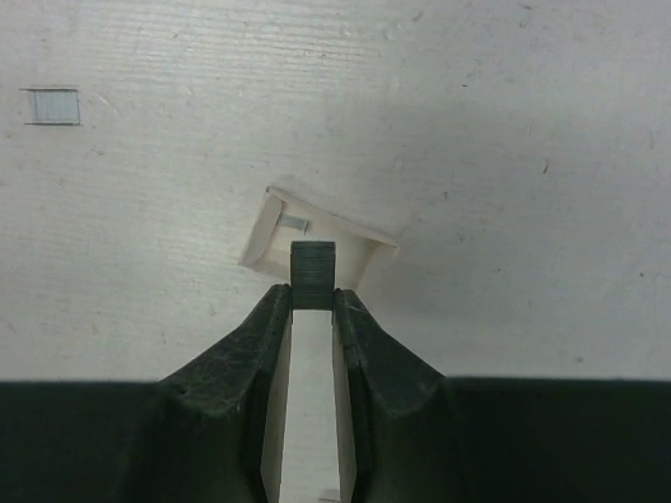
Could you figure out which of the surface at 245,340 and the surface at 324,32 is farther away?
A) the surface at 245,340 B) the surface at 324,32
B
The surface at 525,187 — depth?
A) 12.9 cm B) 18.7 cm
B
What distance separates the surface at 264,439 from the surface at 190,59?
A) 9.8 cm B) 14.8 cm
B
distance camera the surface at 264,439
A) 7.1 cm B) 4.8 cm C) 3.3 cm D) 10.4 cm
A
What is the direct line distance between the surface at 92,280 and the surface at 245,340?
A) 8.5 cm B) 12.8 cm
B
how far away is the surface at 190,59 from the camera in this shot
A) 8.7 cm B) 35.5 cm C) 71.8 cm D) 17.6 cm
D
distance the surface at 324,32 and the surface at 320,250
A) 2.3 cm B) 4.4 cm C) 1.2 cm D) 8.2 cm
D
